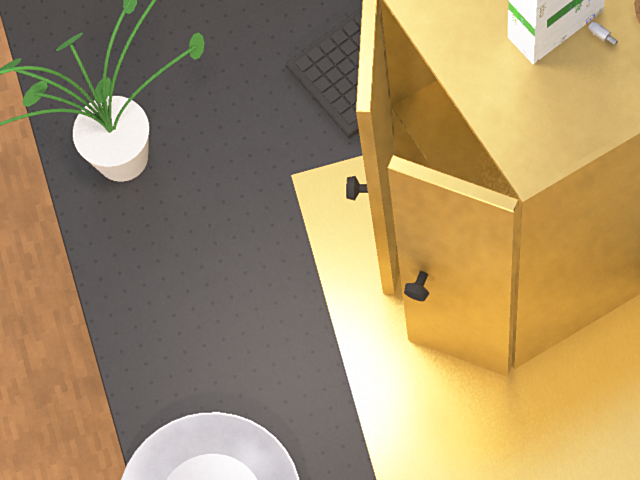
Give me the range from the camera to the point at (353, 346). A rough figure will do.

8 feet.

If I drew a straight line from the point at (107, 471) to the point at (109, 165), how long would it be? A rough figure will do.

3 feet.

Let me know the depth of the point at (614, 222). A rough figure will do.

7 feet.

